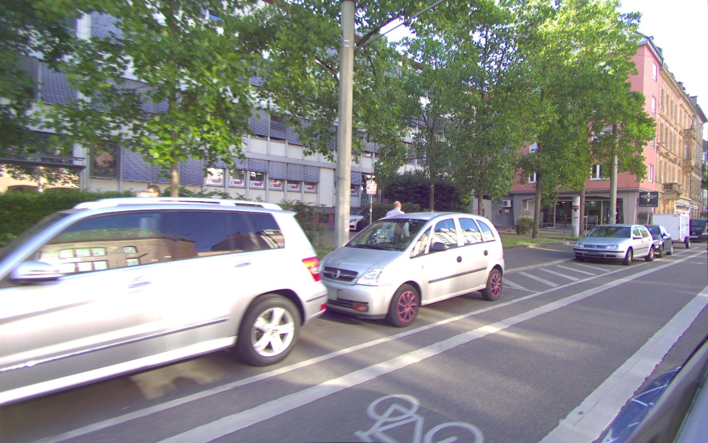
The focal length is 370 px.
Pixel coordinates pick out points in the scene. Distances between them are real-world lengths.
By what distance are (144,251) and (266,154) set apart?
890 inches

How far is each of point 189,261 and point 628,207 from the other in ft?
124

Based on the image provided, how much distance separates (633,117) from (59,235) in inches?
1152

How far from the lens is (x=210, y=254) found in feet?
11.2

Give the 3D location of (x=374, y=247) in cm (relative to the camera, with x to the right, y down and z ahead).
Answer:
(38, 45, 554)

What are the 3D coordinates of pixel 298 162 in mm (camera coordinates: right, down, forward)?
(-3736, -3837, 26732)

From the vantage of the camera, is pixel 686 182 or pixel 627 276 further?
pixel 686 182

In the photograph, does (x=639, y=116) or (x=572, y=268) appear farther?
(x=639, y=116)

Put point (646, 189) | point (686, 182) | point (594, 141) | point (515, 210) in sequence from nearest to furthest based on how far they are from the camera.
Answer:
point (594, 141), point (646, 189), point (515, 210), point (686, 182)

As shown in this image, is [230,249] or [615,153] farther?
[615,153]

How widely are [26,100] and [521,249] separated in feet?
55.6

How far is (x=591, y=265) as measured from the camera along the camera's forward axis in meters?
12.0

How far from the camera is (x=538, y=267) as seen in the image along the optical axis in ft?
37.5

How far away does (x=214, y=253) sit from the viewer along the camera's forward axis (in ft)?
11.3

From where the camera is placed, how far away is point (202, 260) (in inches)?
131

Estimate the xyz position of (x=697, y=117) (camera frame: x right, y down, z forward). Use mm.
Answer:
(46905, -12951, 49331)

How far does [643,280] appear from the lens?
909cm

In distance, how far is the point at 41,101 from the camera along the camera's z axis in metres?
7.57

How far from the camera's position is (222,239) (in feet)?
12.0

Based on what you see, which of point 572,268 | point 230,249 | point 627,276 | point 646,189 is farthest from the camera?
point 646,189

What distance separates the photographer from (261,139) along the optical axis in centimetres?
2510

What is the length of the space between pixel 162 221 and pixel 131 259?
17.1 inches

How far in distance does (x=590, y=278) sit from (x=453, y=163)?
874 cm
